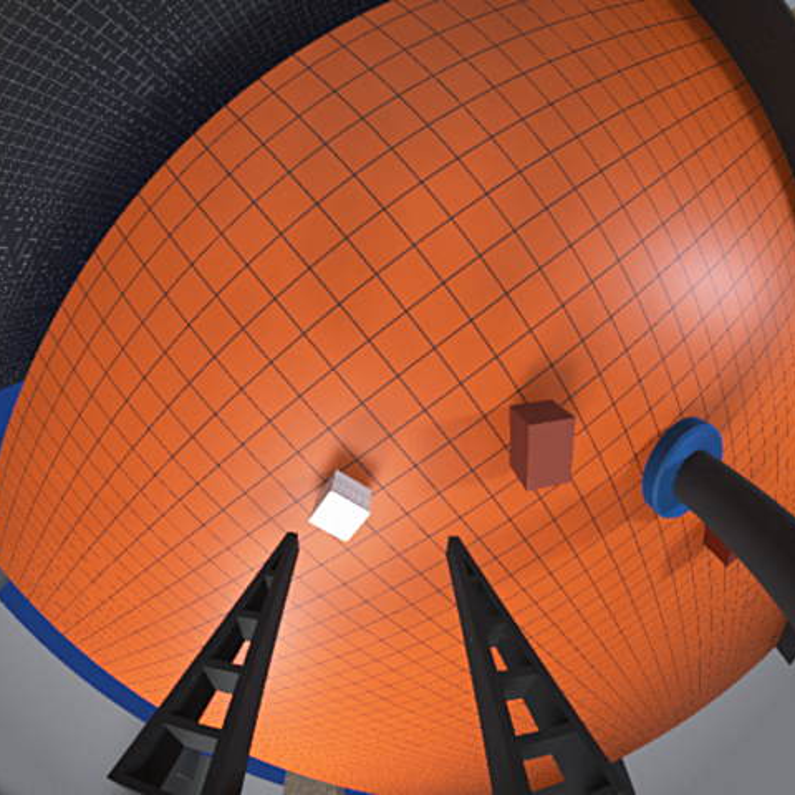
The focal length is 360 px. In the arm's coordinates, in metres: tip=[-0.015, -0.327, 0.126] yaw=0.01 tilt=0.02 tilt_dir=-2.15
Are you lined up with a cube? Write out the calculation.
Cube: pixel (342, 505)
Where the gripper would land: (376, 450)
Gap right in the image: about -0.020 m
Gap up in the image: about -0.026 m
Image right, in the arm's axes = (cos(yaw), sin(yaw)) = (cos(0.01), sin(0.01)) = (1.000, 0.010)
Image up, in the arm's axes = (-sin(yaw), cos(yaw)) = (-0.010, 1.000)
Move = gap right * image right + gap up * image up = -0.020 * (1.000, 0.010) + (-0.026) * (-0.010, 1.000) = (-0.020, -0.026) m
Target = tip + move = (-0.015, -0.327) + (-0.020, -0.026) = (-0.035, -0.353) m
Distance to move = sqrt((-0.020)^2 + (-0.026)^2) = 0.033 m
Lined up (within 0.02 m)? 0.033 >= 0.02, so no
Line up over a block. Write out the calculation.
Block: pixel (542, 444)
Where the gripper would land: (376, 450)
Gap right in the image: about 0.096 m
Gap up in the image: about 0.021 m
Image right, in the arm's axes = (cos(yaw), sin(yaw)) = (cos(0.01), sin(0.01)) = (1.000, 0.010)
Image up, in the arm's axes = (-sin(yaw), cos(yaw)) = (-0.010, 1.000)
Move = gap right * image right + gap up * image up = 0.096 * (1.000, 0.010) + 0.021 * (-0.010, 1.000) = (0.096, 0.022) m
Target = tip + move = (-0.015, -0.327) + (0.096, 0.022) = (0.081, -0.305) m
Distance to move = sqrt(0.096^2 + 0.022^2) = 0.098 m
Already lined up (within 0.02 m)? 0.098 >= 0.02, so no
